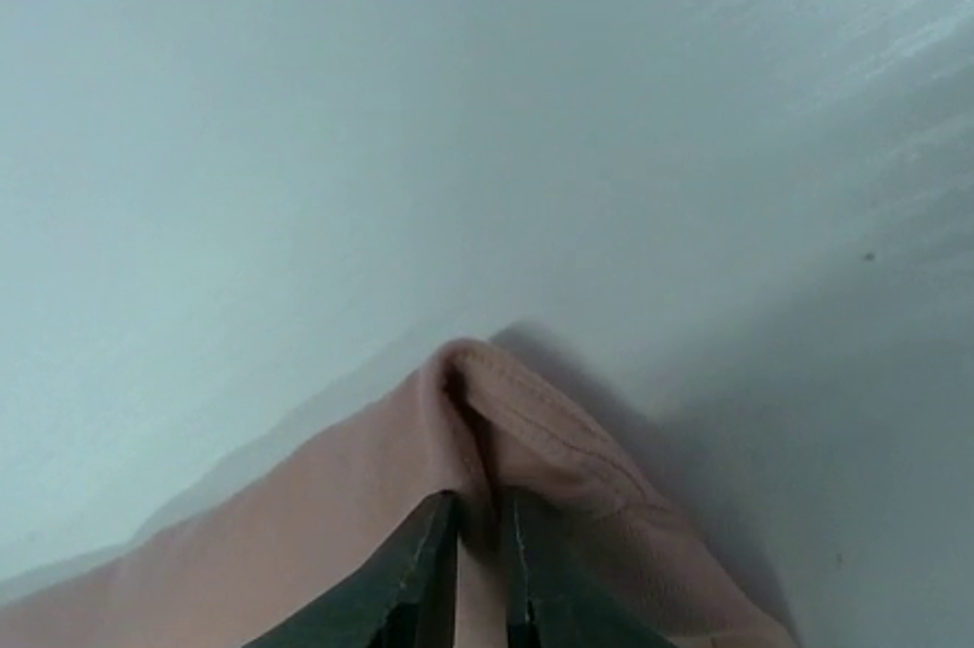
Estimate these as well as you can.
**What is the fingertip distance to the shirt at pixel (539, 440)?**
The fingertips are 16 mm from the shirt at pixel (539, 440).

